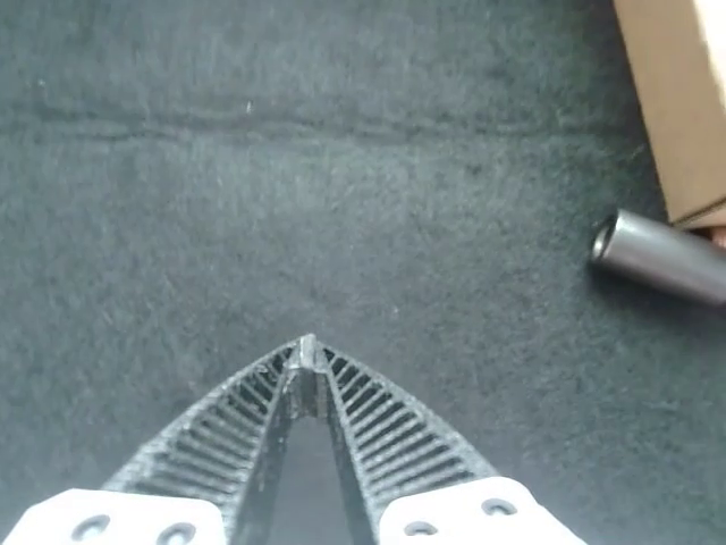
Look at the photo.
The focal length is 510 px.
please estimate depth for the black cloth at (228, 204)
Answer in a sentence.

Seen from the camera, the black cloth at (228, 204) lies at a depth of 14.7 centimeters.

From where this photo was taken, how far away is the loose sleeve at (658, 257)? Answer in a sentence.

The range from the camera to the loose sleeve at (658, 257) is 12.7 centimeters.

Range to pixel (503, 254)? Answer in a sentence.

From the look of it, pixel (503, 254) is 14.4 centimeters from the camera.

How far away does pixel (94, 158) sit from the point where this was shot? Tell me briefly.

Pixel (94, 158) appears at a camera distance of 15.1 centimeters.

